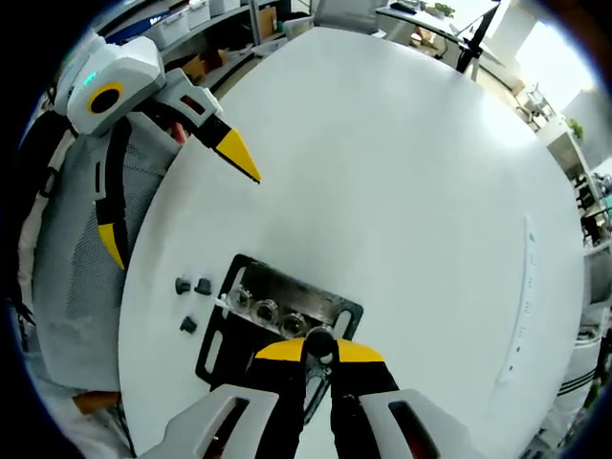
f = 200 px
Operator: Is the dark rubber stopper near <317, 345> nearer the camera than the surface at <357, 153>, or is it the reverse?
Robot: It's the dark rubber stopper near <317, 345>.
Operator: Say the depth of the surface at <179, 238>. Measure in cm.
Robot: I'd say 20.3 centimeters.
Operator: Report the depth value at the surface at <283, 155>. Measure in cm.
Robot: Close to 22.6 centimeters.
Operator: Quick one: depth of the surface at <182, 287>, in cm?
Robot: Roughly 17.9 centimeters.
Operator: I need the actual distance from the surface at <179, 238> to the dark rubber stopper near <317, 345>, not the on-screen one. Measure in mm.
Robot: That's roughly 199 millimeters.
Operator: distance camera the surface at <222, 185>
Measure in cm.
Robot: It's about 21.7 centimeters away.
